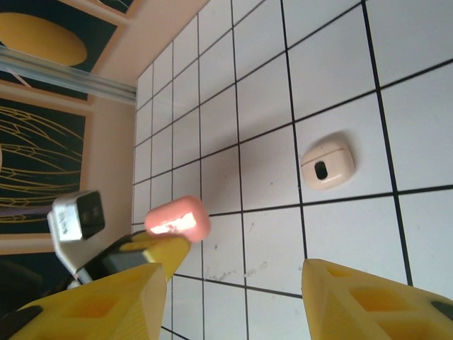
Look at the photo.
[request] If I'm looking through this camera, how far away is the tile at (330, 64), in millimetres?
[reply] 308 millimetres
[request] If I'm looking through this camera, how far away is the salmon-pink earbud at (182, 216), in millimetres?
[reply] 250 millimetres
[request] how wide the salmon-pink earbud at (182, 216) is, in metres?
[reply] 0.034 metres
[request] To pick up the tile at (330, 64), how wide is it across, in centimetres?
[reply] 9.2 centimetres
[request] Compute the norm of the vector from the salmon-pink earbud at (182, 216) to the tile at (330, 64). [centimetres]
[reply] 23.0 centimetres
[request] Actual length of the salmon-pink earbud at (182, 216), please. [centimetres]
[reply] 5.8 centimetres
